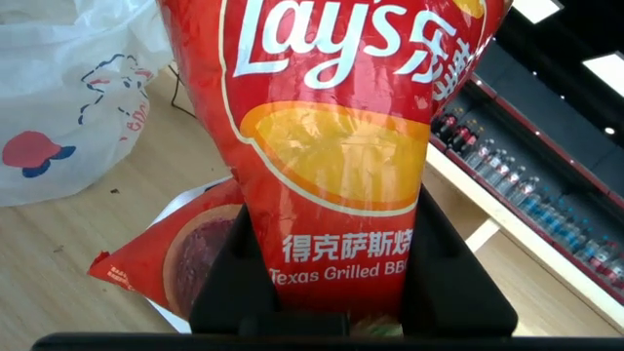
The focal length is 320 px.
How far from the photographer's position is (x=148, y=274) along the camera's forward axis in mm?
98

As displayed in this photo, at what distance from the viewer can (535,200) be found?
2.179 meters

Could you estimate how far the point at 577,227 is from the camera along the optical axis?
2.133 metres

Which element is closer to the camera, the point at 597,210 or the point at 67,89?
the point at 67,89

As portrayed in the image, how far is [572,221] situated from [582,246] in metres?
0.163

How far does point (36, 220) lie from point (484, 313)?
0.705 feet

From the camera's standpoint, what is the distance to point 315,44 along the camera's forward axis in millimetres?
65

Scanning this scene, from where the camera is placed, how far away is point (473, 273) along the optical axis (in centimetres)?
7.2

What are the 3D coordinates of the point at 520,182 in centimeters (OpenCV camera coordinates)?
(143.0, 1.6, 219.5)

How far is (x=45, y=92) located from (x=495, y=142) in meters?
2.515

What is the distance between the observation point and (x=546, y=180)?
2.185 metres

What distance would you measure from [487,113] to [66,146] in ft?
8.327

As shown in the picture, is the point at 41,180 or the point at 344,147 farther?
the point at 41,180

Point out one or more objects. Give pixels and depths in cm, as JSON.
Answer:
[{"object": "chips bag", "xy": [337, 146], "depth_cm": 6.7}]

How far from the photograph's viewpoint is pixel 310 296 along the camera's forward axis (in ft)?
0.248

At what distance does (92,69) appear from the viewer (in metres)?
0.182

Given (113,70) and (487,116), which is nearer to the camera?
(113,70)

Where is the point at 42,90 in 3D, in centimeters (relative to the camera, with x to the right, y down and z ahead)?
(-13.3, -4.5, 15.8)
